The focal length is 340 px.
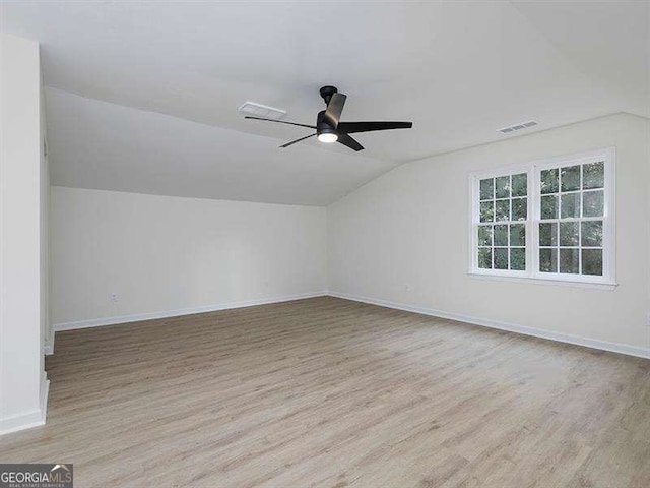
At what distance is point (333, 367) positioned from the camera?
142 inches

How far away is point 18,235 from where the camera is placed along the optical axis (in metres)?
2.39

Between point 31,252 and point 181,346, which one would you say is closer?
point 31,252

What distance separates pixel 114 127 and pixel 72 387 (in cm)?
285

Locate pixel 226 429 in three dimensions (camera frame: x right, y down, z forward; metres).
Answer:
(-0.70, 1.32, 2.42)

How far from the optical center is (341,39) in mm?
2434

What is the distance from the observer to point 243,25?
7.47 ft

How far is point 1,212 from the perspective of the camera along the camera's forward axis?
7.66 feet

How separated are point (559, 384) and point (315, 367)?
2308mm

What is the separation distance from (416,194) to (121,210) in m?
5.06

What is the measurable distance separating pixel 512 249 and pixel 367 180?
3096 mm

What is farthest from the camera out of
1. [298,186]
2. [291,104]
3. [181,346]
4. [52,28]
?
[298,186]

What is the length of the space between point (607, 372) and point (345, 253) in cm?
508

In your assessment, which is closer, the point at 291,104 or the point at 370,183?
the point at 291,104

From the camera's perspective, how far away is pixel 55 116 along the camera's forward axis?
12.0ft

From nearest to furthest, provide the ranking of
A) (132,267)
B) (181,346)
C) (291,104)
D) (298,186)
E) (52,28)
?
(52,28) < (291,104) < (181,346) < (132,267) < (298,186)

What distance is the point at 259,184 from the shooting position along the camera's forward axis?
6.27 m

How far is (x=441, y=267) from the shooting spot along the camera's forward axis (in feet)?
19.1

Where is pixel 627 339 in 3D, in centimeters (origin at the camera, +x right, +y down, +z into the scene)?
(347, 109, 389)

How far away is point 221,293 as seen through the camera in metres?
6.58

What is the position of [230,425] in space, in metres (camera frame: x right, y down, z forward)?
(-0.69, 1.32, 2.47)

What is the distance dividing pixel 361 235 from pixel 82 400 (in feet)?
18.2
